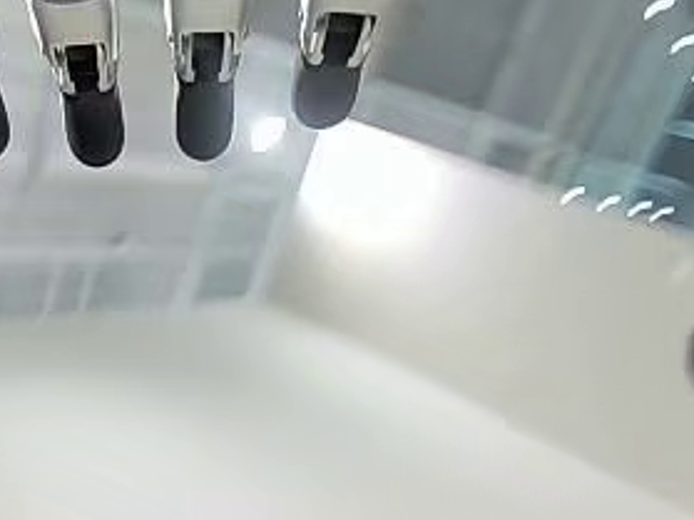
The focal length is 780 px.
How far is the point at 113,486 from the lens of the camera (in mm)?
1334

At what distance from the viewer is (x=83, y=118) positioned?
18.9 cm

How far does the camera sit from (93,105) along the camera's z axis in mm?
174

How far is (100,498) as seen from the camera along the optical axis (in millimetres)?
1278
